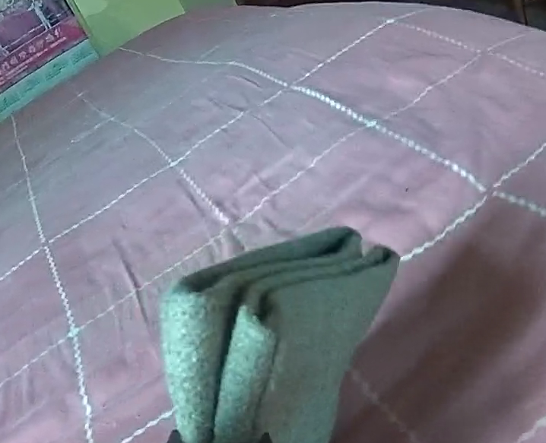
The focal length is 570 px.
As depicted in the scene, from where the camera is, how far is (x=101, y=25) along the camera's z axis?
1.85 metres

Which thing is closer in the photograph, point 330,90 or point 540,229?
point 540,229

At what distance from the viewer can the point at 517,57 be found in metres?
0.44

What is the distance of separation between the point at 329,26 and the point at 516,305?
50.8 cm

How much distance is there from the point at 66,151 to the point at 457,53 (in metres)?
0.52

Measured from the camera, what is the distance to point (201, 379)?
12.1cm

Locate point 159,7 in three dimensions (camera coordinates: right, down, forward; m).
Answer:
(-0.388, -0.777, 1.929)

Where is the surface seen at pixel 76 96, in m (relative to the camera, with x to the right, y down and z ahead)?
(-0.361, -0.245, 1.016)

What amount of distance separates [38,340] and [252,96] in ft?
1.08

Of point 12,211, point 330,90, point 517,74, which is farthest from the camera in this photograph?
point 12,211

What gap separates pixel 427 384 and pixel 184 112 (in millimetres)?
487

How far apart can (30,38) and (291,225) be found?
1715 mm

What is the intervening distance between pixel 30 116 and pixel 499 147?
3.200 feet

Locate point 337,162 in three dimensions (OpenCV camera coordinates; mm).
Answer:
(48, -45, 424)

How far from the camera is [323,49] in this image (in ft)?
2.02

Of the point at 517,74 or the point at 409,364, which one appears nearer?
the point at 409,364

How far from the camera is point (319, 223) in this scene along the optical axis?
372 millimetres

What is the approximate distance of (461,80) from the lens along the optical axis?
0.44 metres

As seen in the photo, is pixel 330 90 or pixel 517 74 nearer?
pixel 517 74

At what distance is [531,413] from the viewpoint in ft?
0.65

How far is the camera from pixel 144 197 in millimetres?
517

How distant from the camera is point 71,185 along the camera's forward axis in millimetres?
627

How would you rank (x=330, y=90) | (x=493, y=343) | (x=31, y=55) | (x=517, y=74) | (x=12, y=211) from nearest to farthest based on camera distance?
(x=493, y=343) < (x=517, y=74) < (x=330, y=90) < (x=12, y=211) < (x=31, y=55)
